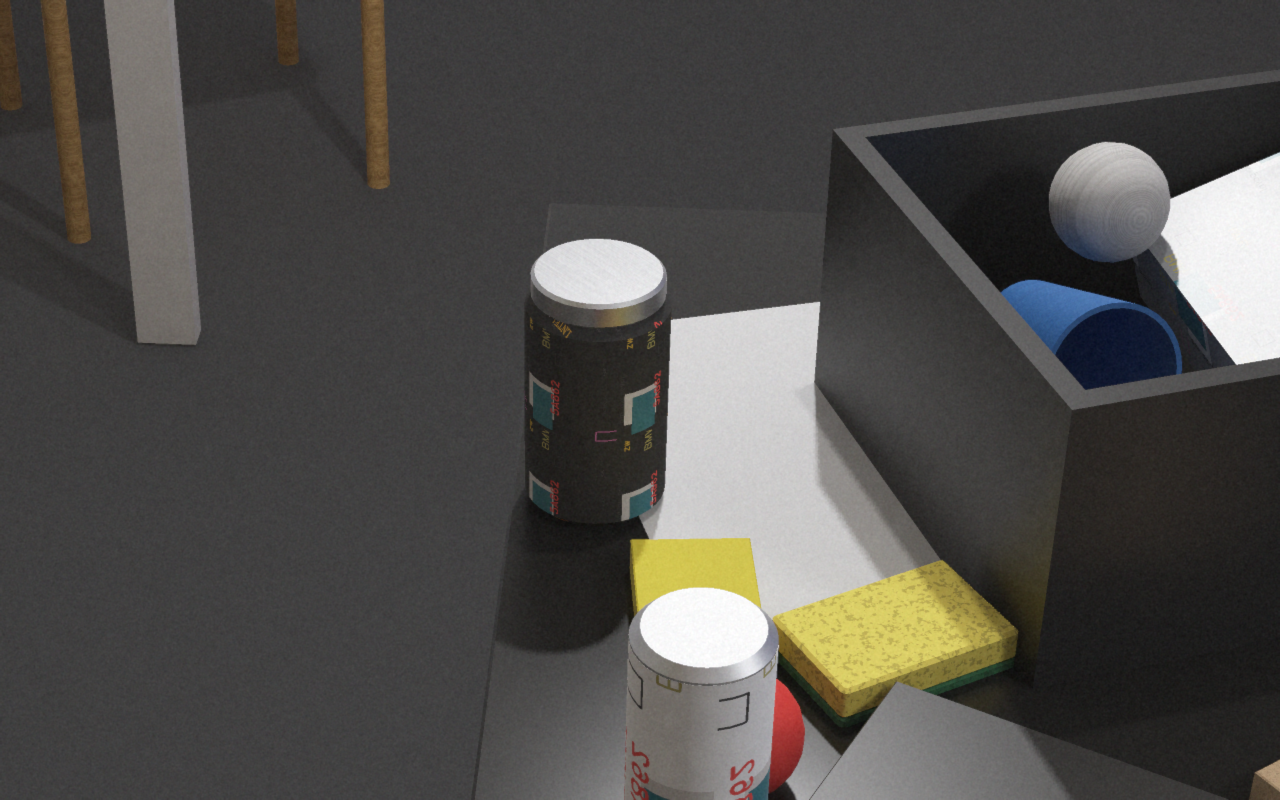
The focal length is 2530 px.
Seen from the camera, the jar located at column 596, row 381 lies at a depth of 1.33 m.
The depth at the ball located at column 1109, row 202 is 1.38 m.
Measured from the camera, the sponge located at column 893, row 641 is 1.28 m away.
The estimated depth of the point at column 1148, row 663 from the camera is 1.30 m.
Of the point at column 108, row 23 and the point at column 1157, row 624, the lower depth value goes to the point at column 1157, row 624.
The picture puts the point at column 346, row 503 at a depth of 2.61 m.
